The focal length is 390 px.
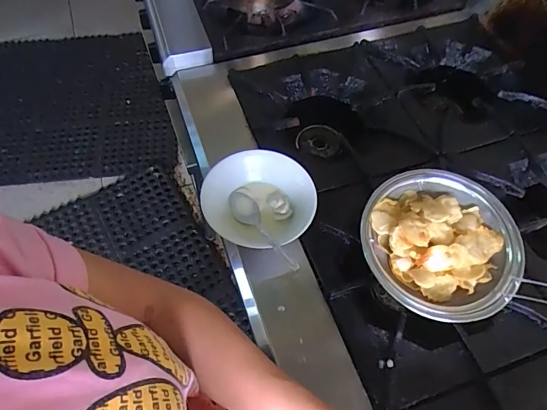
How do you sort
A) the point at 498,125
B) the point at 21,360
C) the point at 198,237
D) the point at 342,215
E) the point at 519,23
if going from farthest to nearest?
the point at 198,237
the point at 519,23
the point at 498,125
the point at 342,215
the point at 21,360

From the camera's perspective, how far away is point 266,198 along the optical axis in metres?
0.588

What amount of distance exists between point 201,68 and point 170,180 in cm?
87.5

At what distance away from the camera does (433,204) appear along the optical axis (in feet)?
1.660

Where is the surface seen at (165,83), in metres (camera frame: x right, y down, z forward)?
(-0.244, -0.277, 0.878)

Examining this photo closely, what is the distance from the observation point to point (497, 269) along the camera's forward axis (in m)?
0.483

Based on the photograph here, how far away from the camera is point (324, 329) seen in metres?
0.607

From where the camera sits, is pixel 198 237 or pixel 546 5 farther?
pixel 198 237

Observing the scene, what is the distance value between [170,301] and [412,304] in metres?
0.280

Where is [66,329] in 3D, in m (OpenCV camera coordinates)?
(-0.103, 0.062, 0.190)

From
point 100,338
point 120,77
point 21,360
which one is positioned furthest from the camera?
point 120,77

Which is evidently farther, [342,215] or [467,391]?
[342,215]

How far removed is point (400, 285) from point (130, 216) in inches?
50.24

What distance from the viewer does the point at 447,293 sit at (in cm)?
47.4

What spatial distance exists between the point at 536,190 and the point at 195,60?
2.161 ft

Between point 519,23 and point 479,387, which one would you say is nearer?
point 479,387

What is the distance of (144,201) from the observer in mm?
1549

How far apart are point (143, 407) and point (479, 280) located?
16.46 inches

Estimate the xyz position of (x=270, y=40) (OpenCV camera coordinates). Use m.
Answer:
(-0.007, -0.338, 0.804)

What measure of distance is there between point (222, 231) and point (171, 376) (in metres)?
0.298

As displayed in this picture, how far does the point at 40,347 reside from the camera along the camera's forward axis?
175 millimetres

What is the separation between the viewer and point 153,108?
1848 millimetres

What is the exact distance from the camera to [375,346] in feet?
1.632
